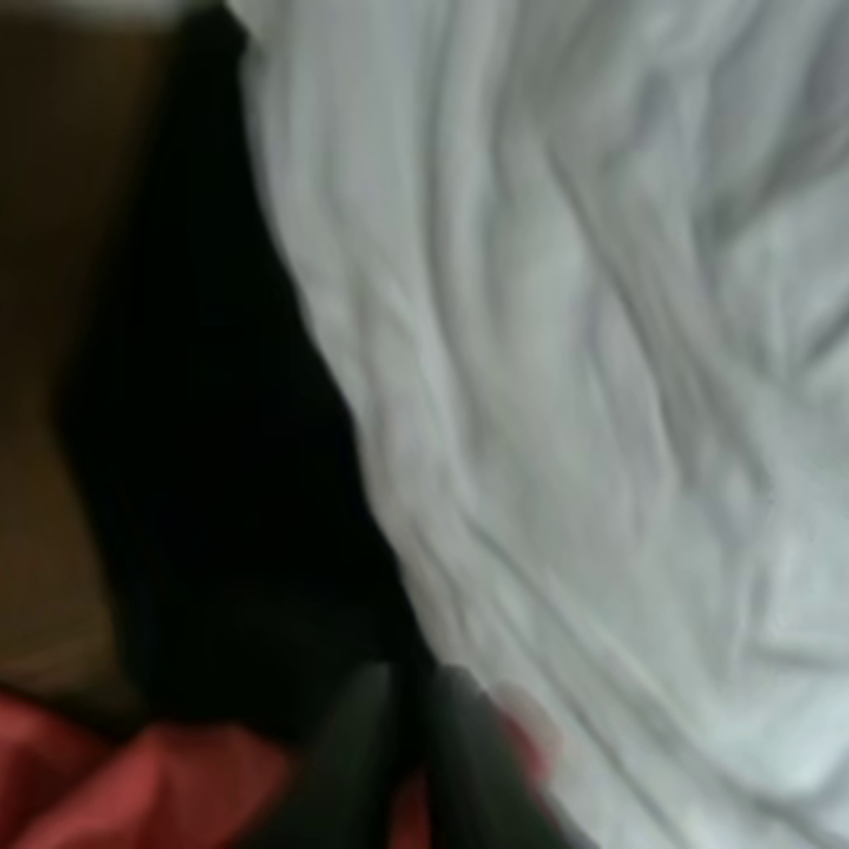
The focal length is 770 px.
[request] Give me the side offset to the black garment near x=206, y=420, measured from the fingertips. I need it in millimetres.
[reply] 49 mm left
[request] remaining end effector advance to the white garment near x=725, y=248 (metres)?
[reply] ~0.077 m
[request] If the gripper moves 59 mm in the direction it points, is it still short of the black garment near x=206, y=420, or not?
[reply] yep
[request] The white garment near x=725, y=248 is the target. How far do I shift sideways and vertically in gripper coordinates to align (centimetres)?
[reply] 6.1 cm right, 4.0 cm up
